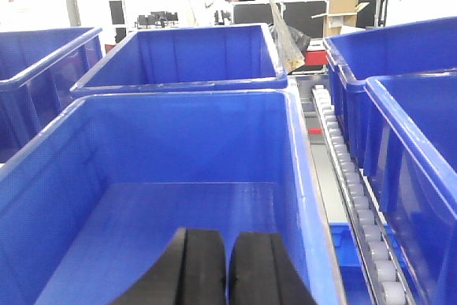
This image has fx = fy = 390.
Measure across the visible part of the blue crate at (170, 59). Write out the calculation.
True size ≈ 35.4 cm
Edge pixels: (98, 63), (277, 55)
Size in the image = √((277 - 98)² + (63 - 55)²) = 179 px
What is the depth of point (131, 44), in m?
0.977
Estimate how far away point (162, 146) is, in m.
0.636
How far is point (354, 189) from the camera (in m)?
0.655
